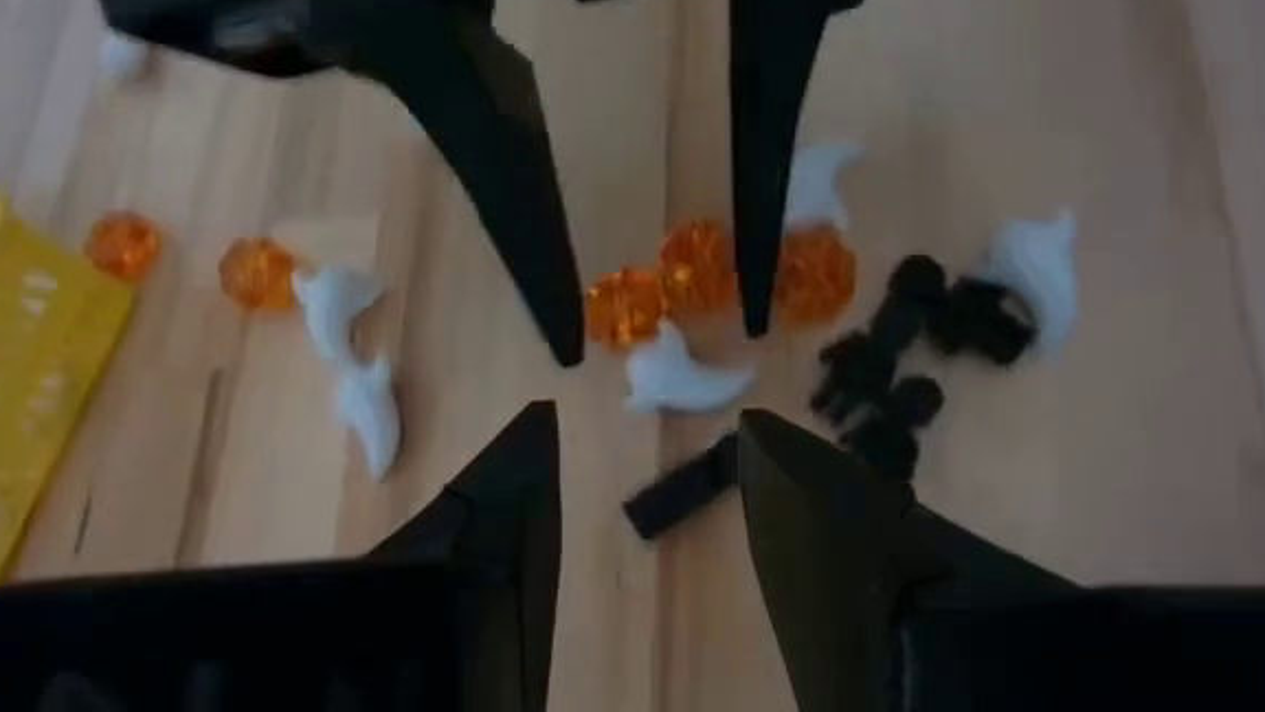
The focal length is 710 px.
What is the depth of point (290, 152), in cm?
24.2
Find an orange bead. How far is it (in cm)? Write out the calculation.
Position in the image: (255, 264)
Endpoints: (220, 273), (290, 273)
Apparent size = 290 - 220 = 70 px
Real size: about 2.1 cm
Depth = focal length * real size / apparent size = 710 * 2.1 / 70 = 21.3 cm
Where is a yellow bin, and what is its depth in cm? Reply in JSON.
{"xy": [20, 308], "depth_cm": 20.1}
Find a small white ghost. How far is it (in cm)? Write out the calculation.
Position in the image: (675, 383)
Endpoints: (629, 354), (721, 406)
Apparent size = sqrt((721 - 629)^2 + (406 - 354)^2) = 106 px
Real size: about 2.7 cm
Depth = focal length * real size / apparent size = 710 * 2.7 / 106 = 18.1 cm
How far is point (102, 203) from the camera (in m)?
0.256
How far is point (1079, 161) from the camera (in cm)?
18.1
